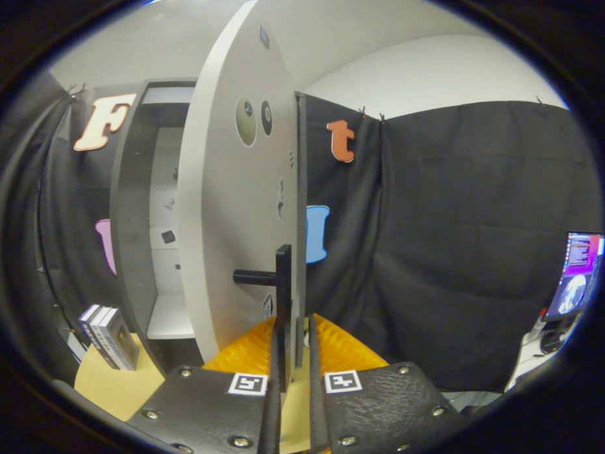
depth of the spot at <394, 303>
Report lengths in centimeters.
It's 117.4 cm away.
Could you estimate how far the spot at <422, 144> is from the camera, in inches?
Its depth is about 41.9 in.
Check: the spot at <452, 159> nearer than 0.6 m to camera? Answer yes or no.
no
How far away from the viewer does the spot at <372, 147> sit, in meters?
Around 1.296 m.
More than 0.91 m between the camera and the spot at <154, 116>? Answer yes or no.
no
